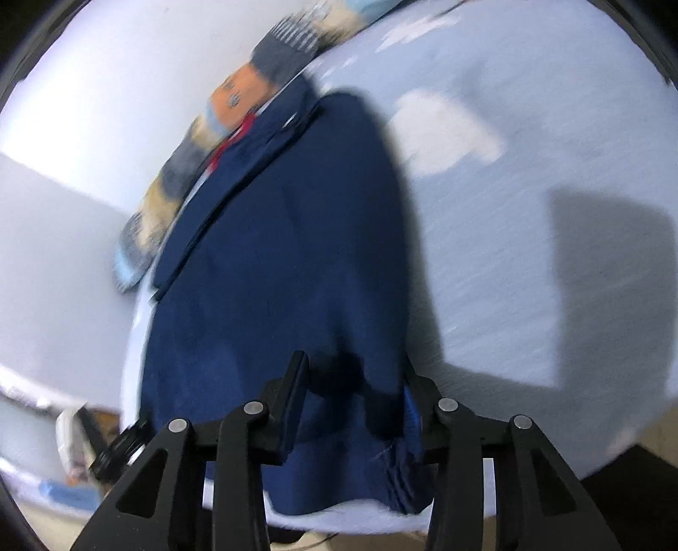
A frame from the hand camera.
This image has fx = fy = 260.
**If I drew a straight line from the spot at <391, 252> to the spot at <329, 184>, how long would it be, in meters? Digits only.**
0.077

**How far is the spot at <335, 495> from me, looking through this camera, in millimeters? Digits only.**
101

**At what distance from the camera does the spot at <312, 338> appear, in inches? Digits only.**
5.4

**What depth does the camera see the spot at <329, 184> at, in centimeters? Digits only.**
16.6

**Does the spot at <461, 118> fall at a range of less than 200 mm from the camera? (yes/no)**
yes

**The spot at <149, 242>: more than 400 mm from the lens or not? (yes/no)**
yes

